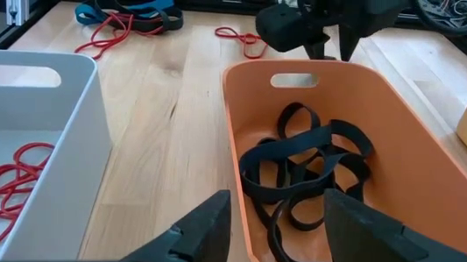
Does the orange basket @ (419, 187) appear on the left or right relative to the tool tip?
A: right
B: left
A
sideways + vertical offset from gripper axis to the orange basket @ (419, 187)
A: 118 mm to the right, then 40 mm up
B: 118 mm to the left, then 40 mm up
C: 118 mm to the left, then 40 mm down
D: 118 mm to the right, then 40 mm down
D
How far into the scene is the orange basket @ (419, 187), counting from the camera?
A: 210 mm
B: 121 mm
A
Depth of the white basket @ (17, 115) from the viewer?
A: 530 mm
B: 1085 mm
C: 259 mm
C
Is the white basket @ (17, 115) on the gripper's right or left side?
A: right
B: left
B
